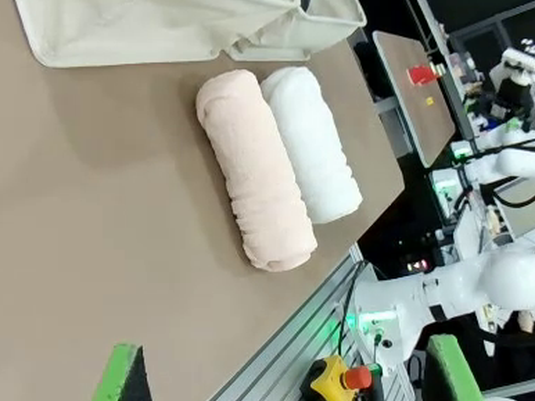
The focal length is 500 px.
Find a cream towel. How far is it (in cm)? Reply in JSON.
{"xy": [234, 115], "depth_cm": 50.6}
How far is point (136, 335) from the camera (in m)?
0.382
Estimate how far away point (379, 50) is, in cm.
193.8
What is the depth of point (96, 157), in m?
0.401
